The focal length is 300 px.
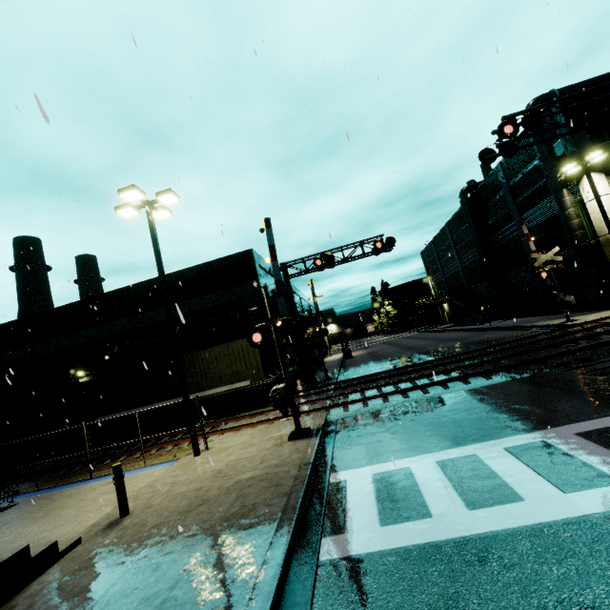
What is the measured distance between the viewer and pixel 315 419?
11.7 metres

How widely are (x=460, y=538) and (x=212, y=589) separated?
3.46 m

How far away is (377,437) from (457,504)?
3964 millimetres

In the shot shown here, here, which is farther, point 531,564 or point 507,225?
point 507,225

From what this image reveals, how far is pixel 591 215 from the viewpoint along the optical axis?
20.7 meters

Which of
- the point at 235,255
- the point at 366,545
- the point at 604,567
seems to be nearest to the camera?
the point at 604,567

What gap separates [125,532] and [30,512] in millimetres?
6249

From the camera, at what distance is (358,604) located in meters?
3.60

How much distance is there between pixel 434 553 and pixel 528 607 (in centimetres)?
117

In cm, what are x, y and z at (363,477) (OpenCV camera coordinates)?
(129, 379, 671)

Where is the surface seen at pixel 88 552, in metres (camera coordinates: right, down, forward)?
(-4.23, 4.83, 5.95)

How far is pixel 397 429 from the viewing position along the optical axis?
913cm

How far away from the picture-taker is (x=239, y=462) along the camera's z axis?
8961 mm

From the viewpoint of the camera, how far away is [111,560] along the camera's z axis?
5.43m

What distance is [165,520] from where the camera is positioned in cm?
645

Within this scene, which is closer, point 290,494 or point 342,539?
point 342,539

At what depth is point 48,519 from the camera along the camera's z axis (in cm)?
859

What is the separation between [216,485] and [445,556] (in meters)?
5.61

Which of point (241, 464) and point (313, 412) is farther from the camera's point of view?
point (313, 412)

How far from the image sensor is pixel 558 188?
70.1 feet

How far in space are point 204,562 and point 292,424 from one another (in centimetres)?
730

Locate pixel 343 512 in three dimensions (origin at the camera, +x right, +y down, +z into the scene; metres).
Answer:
(0.70, 3.78, 5.57)

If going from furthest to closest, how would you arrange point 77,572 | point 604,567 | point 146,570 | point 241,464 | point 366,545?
1. point 241,464
2. point 77,572
3. point 146,570
4. point 366,545
5. point 604,567
